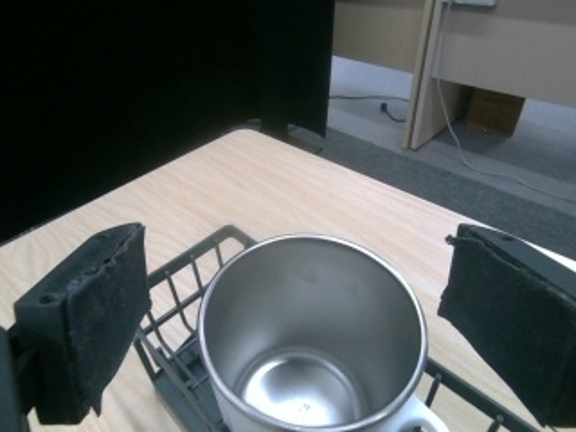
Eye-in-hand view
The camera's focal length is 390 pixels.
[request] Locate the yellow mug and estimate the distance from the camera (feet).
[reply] No yellow mug in view, so I can't say.
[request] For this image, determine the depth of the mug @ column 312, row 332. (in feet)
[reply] 0.7 feet.
